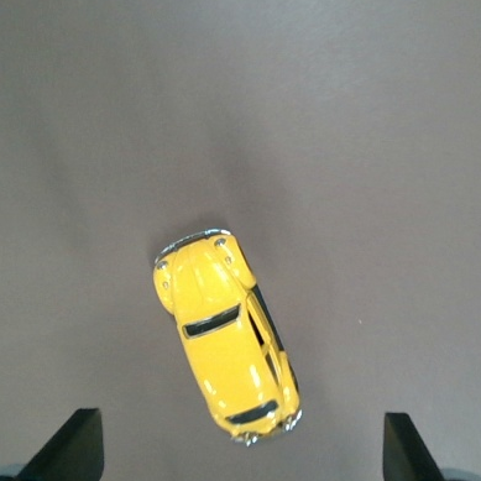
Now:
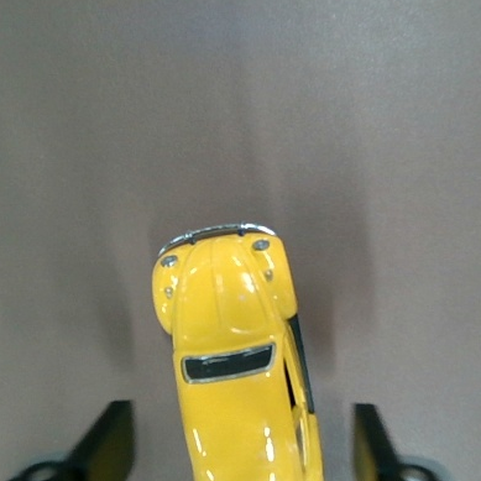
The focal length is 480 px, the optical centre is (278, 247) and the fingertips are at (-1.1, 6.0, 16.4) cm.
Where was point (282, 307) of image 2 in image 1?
[242, 280]
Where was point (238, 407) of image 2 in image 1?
[223, 348]
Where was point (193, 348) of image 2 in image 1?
[188, 318]
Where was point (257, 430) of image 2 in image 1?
[240, 362]
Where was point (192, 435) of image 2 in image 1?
[197, 372]
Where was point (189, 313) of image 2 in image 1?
[182, 296]
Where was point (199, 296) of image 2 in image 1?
[186, 284]
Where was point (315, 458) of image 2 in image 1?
[287, 378]
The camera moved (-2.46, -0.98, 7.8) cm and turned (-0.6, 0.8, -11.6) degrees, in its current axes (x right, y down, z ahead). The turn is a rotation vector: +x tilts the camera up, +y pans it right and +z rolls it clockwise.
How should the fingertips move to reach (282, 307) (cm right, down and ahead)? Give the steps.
In image 1: (242, 280)
Lens distortion: small
Corrected for the turn = (242, 280) rotated by (0.6, -0.8, 11.6) degrees = (230, 266)
Disparity in x = 230 − 282 = -52 px
Pixels from centre = 230 − 278 = -48 px
Depth = (focal length × move right − pixels from centre × move ahead) / disparity = (480 × (-2.46) − (-48) × 7.8) / (-52) = (-1180.8 − (-374.4)) / (-52) = -806.4 / (-52) = 15.5 cm
Right of the camera = (x − centre x) × depth / focal length = (282 − 278) × 15.5 / 480 = 0.1 cm
Down from the camera = (y − centre y) × depth / focal length = (307 − 247) × 15.5 / 480 = 1.9 cm
From the fingertips = (right, down, depth) − fingertips = (0.1, 1.9, 15.5) − (-1.1, 6.0, 16.4) = (1.2, -4.1, -0.9) cm
Would closing now pinch that exact spot? no
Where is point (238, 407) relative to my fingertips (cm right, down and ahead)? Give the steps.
In image 1: (223, 348)
Lens distortion: small
Corrected for the turn = (223, 348) rotated by (0.6, -0.8, 11.6) degrees = (198, 329)
Disparity in y = 329 − 407 = -78 px
Pixels from centre = 329 − 247 = 82 px
Depth = (focal length × move down − pixels from centre × move ahead) / disparity = (480 × (-0.98) − 82 × 7.8) / (-78) = (-470.4 − 639.6) / (-78) = -1110 / (-78) = 14.2 cm
Right of the camera = (x − centre x) × depth / focal length = (238 − 278) × 14.2 / 480 = -1.2 cm
Down from the camera = (y − centre y) × depth / focal length = (407 − 247) × 14.2 / 480 = 4.7 cm
From the fingertips = (right, down, depth) − fingertips = (-1.2, 4.7, 14.2) − (-1.1, 6.0, 16.4) = (-0.1, -1.3, -2.2) cm
Would closing now pinch that exact spot? maybe
